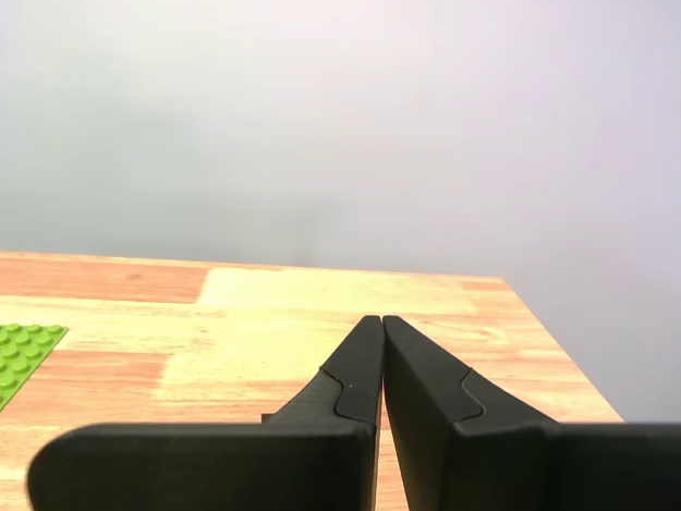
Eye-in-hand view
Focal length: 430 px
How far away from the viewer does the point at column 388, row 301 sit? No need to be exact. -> 47cm.
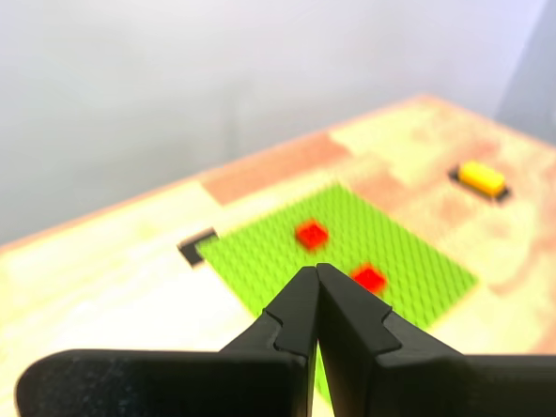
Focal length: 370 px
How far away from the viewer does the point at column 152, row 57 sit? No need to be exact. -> 97cm.
